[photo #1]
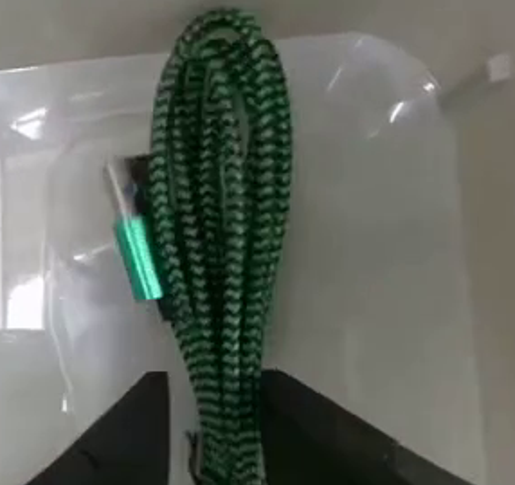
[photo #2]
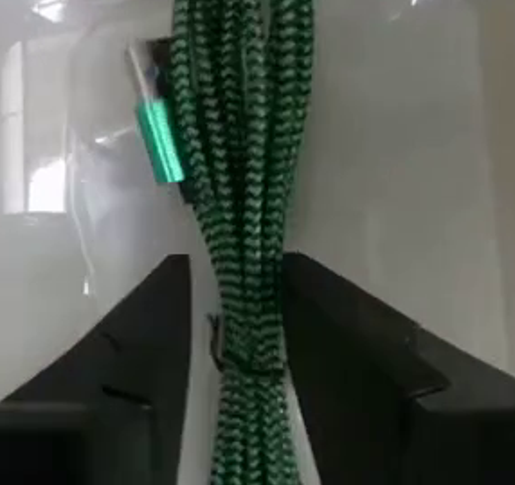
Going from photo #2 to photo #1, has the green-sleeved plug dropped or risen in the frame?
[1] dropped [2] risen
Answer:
[1] dropped
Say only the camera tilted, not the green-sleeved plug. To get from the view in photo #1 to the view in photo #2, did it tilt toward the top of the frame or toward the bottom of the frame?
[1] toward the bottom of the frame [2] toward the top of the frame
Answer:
[1] toward the bottom of the frame
